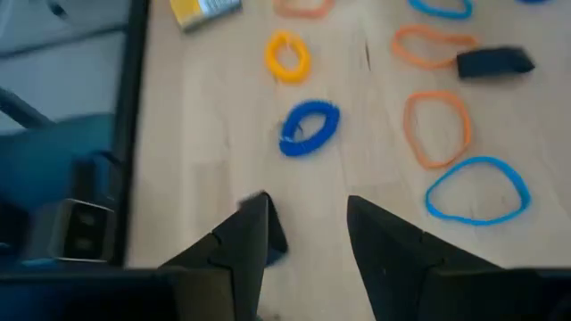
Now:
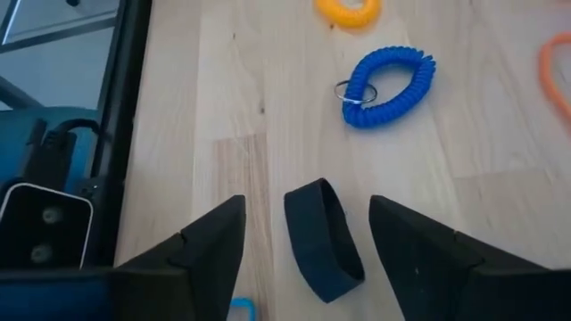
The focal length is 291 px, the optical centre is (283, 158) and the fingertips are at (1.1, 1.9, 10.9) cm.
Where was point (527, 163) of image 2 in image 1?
[393, 178]
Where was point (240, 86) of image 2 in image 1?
[212, 126]
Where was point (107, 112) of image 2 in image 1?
[117, 144]
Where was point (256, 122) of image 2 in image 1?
[223, 152]
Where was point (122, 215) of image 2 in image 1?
[132, 217]
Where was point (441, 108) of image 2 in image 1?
[343, 142]
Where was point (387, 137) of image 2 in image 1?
[308, 162]
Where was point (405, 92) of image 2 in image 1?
[320, 132]
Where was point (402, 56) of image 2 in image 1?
[319, 107]
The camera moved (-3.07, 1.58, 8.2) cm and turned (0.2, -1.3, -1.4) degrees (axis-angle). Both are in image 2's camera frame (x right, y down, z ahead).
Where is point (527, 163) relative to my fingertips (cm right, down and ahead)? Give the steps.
In image 1: (393, 178)
Lens distortion: small
With the camera's turn undone = (393, 178) rotated by (-0.2, 1.3, 1.4) degrees = (400, 182)
Disparity in x = 400 - 527 = -127 px
Pixels from centre = 400 - 283 = 117 px
Depth = (focal length * move right - pixels from centre * move ahead) / disparity = (291 * (-3.07) - 117 * 8.2) / (-127) = (-893.37 - 959.4) / (-127) = -1852.77 / (-127) = 14.6 cm
Right of the camera ~ 12.4 cm
Down from the camera ~ 0.2 cm
Offset = (right, down, depth) - fingertips = (12.4, 0.2, 14.6) - (1.1, 1.9, 10.9) = (11.3, -1.7, 3.7) cm
Is that point where the fingertips would close? no
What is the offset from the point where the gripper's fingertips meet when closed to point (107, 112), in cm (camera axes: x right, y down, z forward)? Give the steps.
In image 1: (117, 144)
Lens distortion: small
With the camera's turn undone = (117, 144) rotated by (-0.2, 1.3, 1.4) degrees = (126, 141)
Disparity in y = 141 - 112 = 29 px
Pixels from centre = 141 - 158 = -17 px
Depth = (focal length * move down - pixels from centre * move ahead) / disparity = (291 * 1.58 - (-17) * 8.2) / 29 = (459.78 - (-139.4)) / 29 = 599.18 / 29 = 20.7 cm
Right of the camera ~ -12.7 cm
Down from the camera ~ -3.3 cm
Offset = (right, down, depth) - fingertips = (-12.7, -3.3, 20.7) - (1.1, 1.9, 10.9) = (-13.8, -5.2, 9.8) cm
Is that point where the fingertips would close? no
